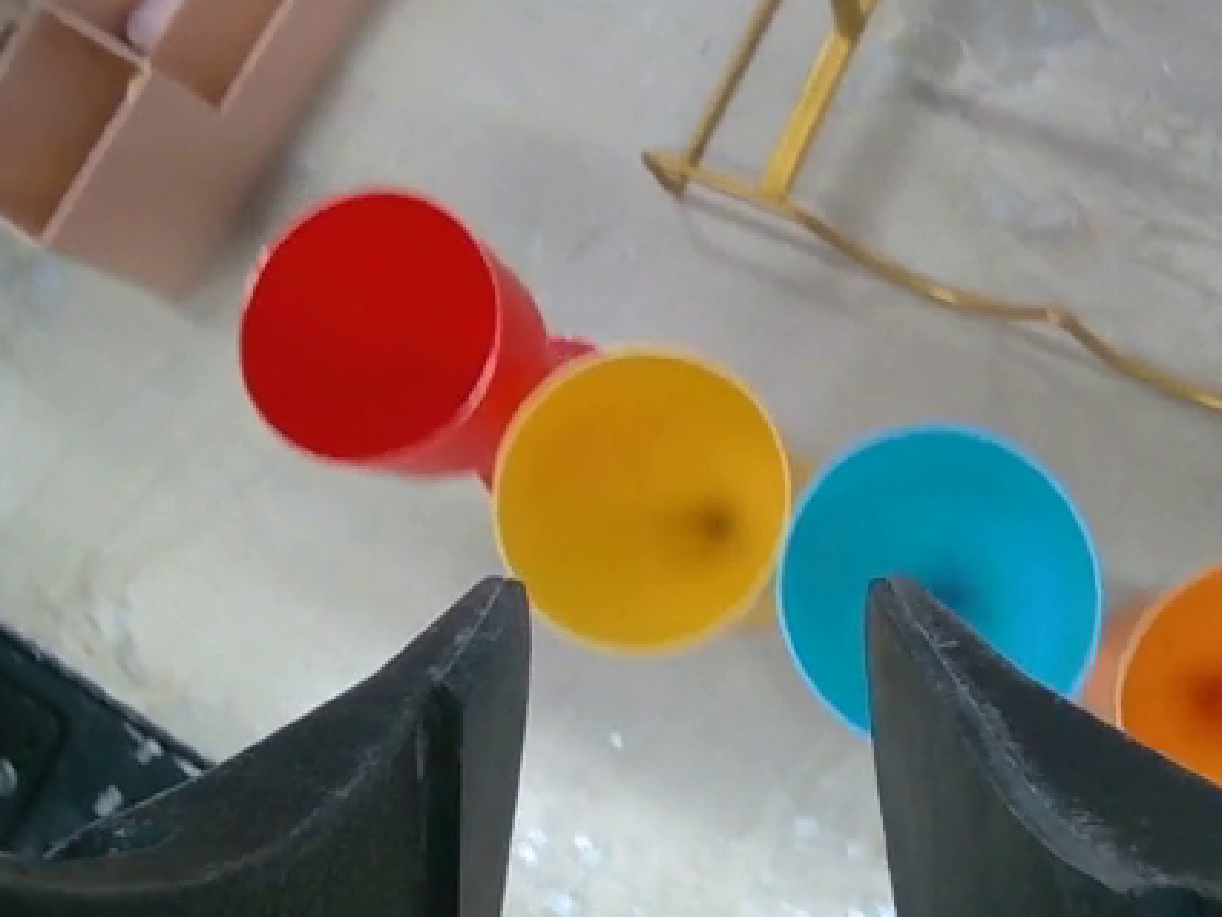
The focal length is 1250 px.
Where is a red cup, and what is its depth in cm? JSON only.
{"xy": [395, 343], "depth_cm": 42.5}
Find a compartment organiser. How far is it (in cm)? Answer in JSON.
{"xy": [64, 79], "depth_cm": 51.8}
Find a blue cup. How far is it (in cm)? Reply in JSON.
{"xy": [935, 507], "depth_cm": 36.2}
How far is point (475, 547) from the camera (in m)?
0.522
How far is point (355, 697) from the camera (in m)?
0.102
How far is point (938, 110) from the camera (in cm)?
50.2
